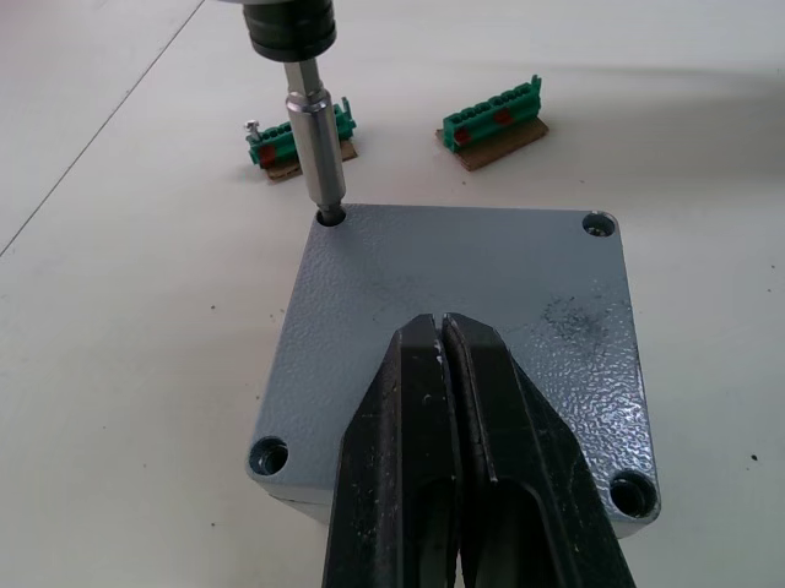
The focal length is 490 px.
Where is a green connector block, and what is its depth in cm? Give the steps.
Pixel: (516, 104)
Edges: (443, 139), (538, 94)
Apparent span = √((538 − 443)² + (139 − 94)²) = 105 px
Actual span ≈ 4.7 cm
Distance from the camera = focal length × actual span / apparent span = 490 × 4.7 / 105 = 21.9 cm
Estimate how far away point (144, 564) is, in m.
0.135
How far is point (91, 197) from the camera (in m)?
0.224
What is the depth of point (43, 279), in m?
0.199
